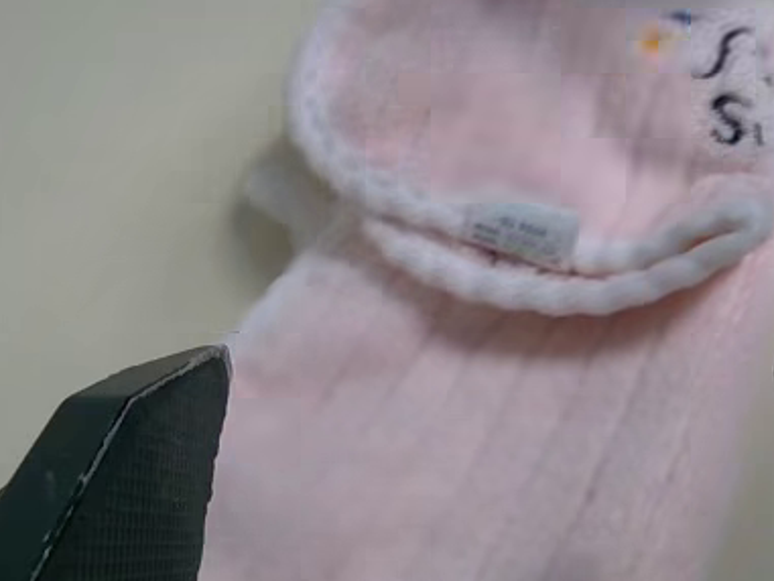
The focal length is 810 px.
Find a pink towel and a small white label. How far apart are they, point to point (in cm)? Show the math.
Pink towel: at (474, 494), depth ≈ 14.8 cm
Small white label: at (537, 234), depth ≈ 17.1 cm
Gap across the image ≈ 5.2 cm
Depth gap = 17.1 - 14.8 = 2.3 cm
Distance = √(gap across the image² + depth gap²) = √(5.2² + 2.3²) = 5.7 cm
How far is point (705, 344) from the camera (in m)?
0.166
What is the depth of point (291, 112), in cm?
19.1
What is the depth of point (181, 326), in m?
0.198
